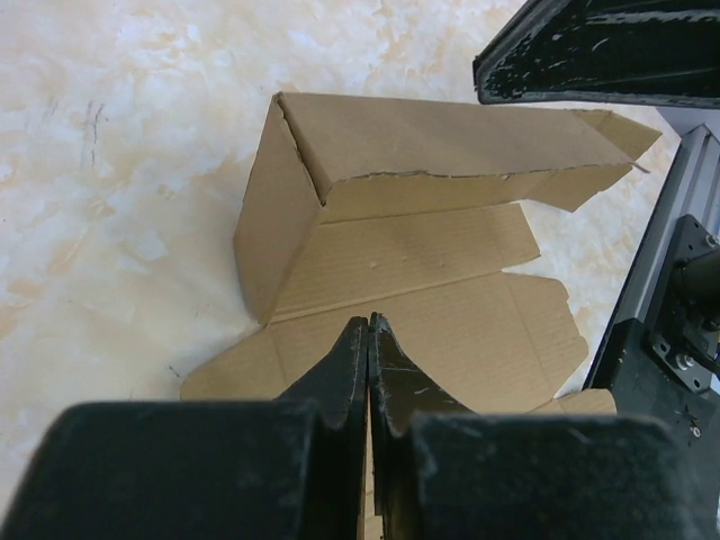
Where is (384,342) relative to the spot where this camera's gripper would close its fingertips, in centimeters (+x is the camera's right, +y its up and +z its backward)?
(0.4, 0.0, 3.3)

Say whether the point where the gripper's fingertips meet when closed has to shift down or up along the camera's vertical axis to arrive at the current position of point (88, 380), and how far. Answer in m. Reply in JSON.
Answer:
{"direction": "down", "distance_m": 0.025}

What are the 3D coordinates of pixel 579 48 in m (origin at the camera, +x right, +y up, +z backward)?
(0.063, 0.065, -0.127)

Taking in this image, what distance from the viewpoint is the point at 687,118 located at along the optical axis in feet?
1.879

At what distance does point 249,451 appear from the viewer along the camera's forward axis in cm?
3.2

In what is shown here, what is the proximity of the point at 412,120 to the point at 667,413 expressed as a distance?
306 mm

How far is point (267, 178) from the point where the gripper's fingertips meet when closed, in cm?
6.9

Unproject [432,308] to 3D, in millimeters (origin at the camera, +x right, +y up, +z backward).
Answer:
(40, -23, -264)

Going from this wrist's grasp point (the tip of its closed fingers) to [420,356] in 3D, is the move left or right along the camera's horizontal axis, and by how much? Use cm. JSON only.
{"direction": "right", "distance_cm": 3.0}

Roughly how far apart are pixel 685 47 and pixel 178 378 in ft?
0.703

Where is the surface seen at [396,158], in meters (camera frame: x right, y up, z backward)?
(0.011, 0.040, -0.155)

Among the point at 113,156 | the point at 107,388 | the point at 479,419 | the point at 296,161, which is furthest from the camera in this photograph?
the point at 113,156

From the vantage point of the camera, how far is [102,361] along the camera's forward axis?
180 millimetres

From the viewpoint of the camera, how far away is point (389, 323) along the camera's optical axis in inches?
9.74

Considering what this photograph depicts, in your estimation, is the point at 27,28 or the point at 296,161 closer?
the point at 296,161

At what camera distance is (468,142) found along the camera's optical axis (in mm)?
182

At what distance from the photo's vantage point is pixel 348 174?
14.0cm

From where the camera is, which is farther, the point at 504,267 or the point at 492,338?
the point at 504,267

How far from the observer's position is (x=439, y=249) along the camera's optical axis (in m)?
0.283

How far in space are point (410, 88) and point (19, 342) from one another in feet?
0.944

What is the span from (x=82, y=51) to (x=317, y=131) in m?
0.163

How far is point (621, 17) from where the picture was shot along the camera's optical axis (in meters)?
0.117

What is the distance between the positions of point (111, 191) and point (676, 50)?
0.225 m

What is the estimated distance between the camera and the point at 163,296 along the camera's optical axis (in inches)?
7.87

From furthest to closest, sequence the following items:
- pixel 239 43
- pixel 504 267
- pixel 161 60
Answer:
pixel 504 267 > pixel 239 43 > pixel 161 60

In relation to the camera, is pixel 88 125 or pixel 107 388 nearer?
pixel 107 388

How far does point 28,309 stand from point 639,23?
0.233 m
